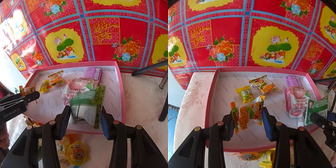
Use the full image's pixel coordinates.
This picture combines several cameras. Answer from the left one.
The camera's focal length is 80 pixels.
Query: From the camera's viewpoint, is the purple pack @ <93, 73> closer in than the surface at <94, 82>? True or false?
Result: false
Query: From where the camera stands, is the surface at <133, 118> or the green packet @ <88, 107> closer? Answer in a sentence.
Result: Comparing how far the surface at <133, 118> and the green packet @ <88, 107> are from the camera, the nearer is the green packet @ <88, 107>.
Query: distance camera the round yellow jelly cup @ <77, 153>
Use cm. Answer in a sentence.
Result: The camera is separated from the round yellow jelly cup @ <77, 153> by 9.0 cm.
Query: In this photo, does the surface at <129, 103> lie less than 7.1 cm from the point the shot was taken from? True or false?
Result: false
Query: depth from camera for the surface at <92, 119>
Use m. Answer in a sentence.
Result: The camera is separated from the surface at <92, 119> by 0.096 m.
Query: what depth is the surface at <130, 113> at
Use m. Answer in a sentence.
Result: The camera is separated from the surface at <130, 113> by 0.132 m.
